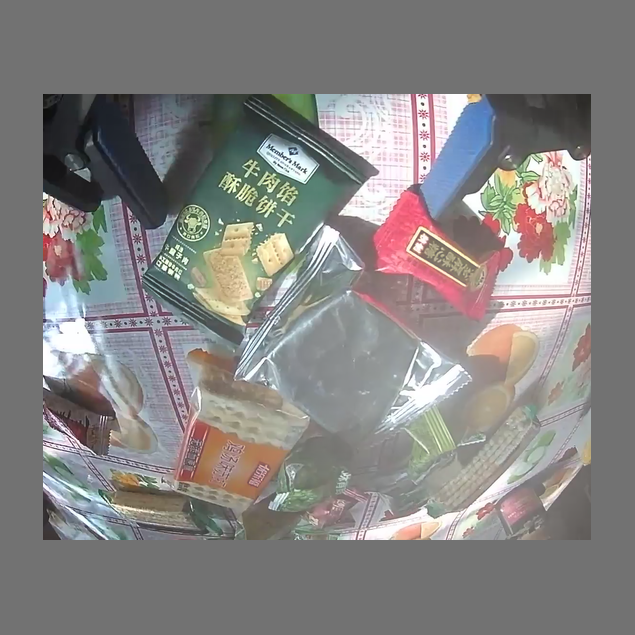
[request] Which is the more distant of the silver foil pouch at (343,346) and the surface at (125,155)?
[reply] It's the silver foil pouch at (343,346).
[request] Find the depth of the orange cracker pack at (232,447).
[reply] 13.7 cm.
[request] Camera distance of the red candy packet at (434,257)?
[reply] About 10.3 cm from the camera.
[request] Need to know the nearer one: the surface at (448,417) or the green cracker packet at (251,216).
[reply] The green cracker packet at (251,216), by the look of it.
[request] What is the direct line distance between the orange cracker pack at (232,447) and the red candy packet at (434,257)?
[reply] Looks like 12.9 cm.
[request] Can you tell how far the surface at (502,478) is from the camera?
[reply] I'd say 23.2 cm.
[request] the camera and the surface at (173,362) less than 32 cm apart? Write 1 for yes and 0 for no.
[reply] 1
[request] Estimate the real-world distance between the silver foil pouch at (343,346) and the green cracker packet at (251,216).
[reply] 5.9 cm
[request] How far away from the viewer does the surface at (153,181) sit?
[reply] Close to 8.7 cm.
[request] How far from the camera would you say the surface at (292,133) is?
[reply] 9.0 cm or so.
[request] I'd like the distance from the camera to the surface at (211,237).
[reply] Approximately 10.2 cm.
